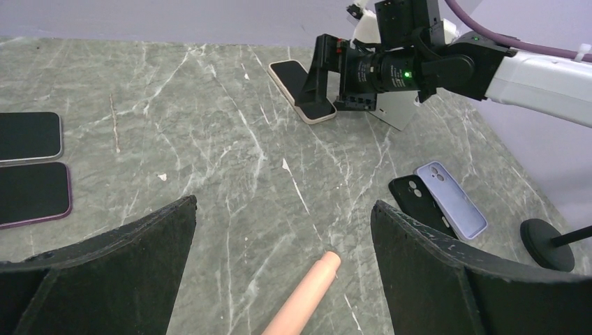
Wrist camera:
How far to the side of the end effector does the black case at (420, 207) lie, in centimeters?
22.1 cm right
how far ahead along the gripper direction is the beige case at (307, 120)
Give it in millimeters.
About 323 mm
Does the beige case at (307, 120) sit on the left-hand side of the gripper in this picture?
No
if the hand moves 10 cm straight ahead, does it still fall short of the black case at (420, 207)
Yes
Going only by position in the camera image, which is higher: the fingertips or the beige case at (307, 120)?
The beige case at (307, 120)
